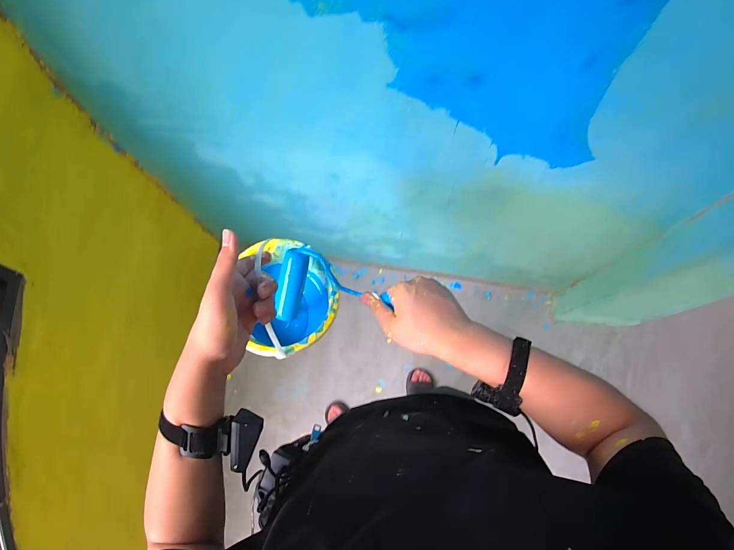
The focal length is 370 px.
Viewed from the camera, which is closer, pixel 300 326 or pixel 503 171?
pixel 300 326

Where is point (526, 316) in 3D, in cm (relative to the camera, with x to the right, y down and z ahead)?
(75.0, 20.3, 160.8)

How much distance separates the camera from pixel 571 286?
138.2 centimetres

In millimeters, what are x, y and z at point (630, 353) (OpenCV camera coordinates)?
(1322, 413, 1470)

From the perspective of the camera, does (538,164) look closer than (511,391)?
No

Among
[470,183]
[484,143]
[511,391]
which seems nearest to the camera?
[511,391]

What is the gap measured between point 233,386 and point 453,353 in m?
1.392

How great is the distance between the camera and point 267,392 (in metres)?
1.540

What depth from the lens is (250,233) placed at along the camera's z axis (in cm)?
145.6

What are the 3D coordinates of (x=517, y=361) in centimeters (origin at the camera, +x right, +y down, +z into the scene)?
(16.4, 9.6, 37.0)

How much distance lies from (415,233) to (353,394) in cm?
76.8

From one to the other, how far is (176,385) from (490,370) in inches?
12.90

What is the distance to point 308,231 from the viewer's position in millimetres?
1330

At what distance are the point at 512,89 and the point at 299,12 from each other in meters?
0.350

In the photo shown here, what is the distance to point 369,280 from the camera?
1.733 meters

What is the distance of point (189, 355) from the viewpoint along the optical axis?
317mm

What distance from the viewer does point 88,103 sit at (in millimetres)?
643

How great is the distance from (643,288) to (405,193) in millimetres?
1053

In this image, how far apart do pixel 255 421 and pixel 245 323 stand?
11.0 centimetres

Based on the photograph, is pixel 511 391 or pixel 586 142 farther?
pixel 586 142

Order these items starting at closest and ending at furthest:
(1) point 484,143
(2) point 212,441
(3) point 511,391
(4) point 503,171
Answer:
(2) point 212,441 → (3) point 511,391 → (1) point 484,143 → (4) point 503,171

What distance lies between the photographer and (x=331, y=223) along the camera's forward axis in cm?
122.4

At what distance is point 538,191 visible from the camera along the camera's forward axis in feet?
2.624
